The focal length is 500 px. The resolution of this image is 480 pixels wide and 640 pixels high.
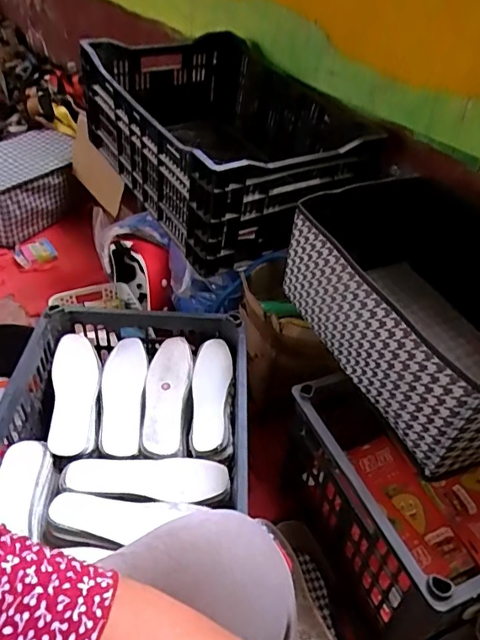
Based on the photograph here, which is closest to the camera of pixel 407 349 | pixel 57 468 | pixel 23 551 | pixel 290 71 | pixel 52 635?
pixel 52 635

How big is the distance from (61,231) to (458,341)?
1220mm

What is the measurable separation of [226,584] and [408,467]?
0.624 m

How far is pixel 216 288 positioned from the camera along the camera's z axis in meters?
1.026

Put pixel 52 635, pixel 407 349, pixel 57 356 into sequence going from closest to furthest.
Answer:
pixel 52 635, pixel 407 349, pixel 57 356

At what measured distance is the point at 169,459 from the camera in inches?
28.66

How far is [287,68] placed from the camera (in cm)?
119.6

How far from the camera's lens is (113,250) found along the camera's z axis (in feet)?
4.106

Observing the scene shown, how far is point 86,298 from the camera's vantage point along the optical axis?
4.075ft

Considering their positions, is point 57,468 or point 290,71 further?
point 290,71

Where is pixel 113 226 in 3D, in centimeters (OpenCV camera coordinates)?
(-31.1, -22.9, 123.8)

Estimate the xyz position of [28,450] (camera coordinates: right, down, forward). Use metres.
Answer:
(-0.296, 0.183, 0.705)

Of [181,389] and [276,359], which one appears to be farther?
[276,359]

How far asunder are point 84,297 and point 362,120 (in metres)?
0.756

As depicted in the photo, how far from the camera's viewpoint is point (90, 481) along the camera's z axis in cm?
69.8

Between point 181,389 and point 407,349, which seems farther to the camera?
point 181,389

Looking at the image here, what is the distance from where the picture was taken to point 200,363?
868 millimetres

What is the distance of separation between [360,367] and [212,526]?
1.347 feet

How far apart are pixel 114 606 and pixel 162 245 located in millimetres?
1019

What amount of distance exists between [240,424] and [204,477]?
0.092 meters

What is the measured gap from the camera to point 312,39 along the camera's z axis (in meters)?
1.074

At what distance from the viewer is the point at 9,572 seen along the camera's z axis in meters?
0.289

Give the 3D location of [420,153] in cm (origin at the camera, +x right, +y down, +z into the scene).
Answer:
(37.0, -34.1, 103.4)
